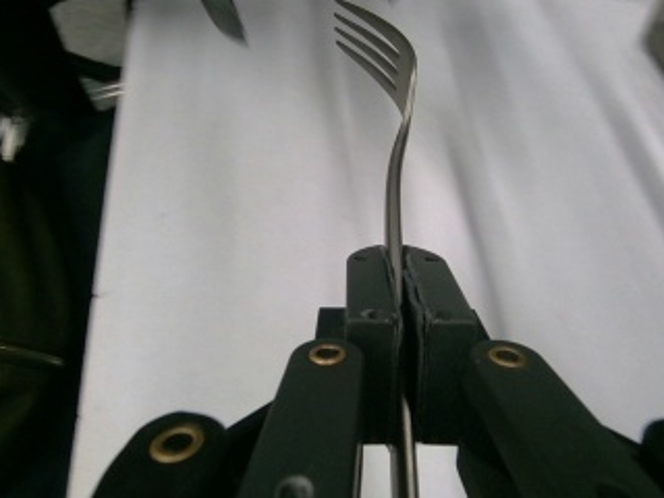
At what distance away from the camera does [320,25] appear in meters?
0.248

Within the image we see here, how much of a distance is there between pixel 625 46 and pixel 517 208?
100mm

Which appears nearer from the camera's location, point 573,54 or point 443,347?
point 443,347

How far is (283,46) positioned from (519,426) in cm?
24.0

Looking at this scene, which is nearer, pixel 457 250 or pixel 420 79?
pixel 457 250

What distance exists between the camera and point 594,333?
15.1 cm

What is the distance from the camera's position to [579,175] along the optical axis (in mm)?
178

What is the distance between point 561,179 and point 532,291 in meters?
0.051

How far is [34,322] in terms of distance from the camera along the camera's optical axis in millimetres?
238

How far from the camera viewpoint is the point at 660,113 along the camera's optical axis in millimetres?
182

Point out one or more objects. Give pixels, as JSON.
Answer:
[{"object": "tines", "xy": [378, 48]}]

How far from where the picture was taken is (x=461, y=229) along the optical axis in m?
0.178

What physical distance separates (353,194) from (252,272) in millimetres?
55

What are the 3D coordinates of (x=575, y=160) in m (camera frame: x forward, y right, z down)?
(0.181, 0.100, -0.036)

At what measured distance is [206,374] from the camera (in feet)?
0.572

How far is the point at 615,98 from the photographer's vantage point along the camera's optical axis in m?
0.190

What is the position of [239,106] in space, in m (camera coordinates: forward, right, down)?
(0.234, -0.047, -0.073)
